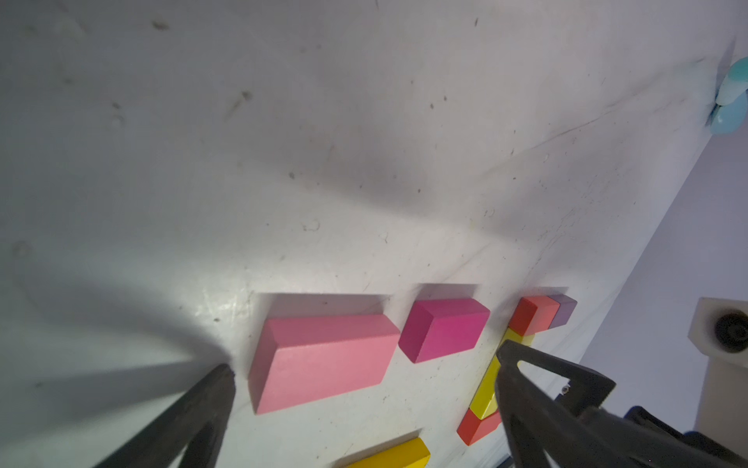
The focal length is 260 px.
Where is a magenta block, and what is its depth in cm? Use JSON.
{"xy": [445, 324], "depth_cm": 14.2}
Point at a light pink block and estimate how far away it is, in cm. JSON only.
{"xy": [320, 358], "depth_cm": 10.0}
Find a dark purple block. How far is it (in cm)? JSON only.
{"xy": [567, 303], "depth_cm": 27.4}
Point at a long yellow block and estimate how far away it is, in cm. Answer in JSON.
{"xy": [409, 451], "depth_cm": 20.2}
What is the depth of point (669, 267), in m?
0.506
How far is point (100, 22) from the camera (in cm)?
5.3
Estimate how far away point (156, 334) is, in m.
0.080
